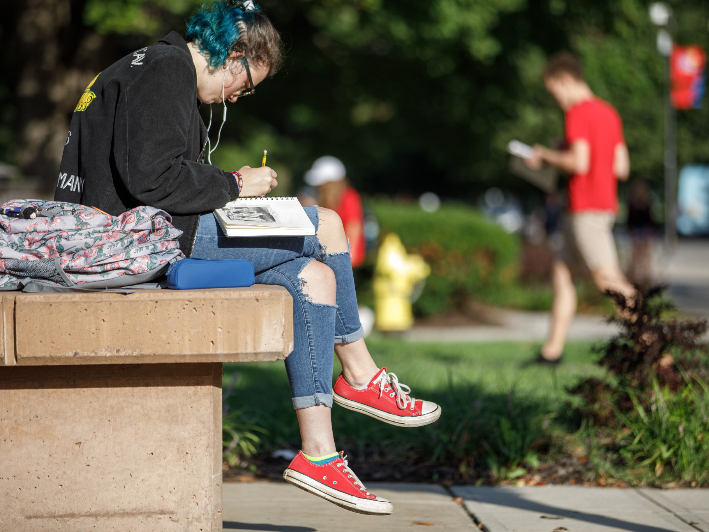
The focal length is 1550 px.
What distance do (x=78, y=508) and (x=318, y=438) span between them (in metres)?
0.84

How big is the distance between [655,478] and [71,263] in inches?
137

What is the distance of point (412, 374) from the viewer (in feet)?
33.2

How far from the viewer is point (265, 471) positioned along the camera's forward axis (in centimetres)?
754

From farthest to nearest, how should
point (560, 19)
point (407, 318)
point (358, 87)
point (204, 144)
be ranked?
point (358, 87) → point (560, 19) → point (407, 318) → point (204, 144)

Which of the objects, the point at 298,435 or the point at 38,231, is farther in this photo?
the point at 298,435

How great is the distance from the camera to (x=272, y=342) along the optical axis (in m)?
4.42

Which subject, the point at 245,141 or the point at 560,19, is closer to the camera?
the point at 560,19

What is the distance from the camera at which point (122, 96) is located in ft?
15.9

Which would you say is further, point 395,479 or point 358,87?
point 358,87

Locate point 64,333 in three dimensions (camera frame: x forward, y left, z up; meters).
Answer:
(4.32, 0.81, -0.19)

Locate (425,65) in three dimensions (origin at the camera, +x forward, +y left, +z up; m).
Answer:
(23.87, -1.09, 3.10)

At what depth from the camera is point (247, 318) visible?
14.4 ft

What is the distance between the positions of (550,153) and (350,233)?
183 inches

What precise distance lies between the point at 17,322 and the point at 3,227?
41cm

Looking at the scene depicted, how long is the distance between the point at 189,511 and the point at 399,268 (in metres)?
12.9

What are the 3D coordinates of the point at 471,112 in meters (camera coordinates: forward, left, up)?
(26.04, -1.98, 2.59)

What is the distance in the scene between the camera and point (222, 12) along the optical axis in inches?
207

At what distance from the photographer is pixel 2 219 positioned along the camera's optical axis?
4615mm

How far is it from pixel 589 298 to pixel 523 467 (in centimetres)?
1354

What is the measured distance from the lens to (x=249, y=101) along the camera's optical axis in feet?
91.5

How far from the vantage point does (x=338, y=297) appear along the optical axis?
5.47 metres

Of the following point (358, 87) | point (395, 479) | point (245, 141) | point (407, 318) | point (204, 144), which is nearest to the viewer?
point (204, 144)
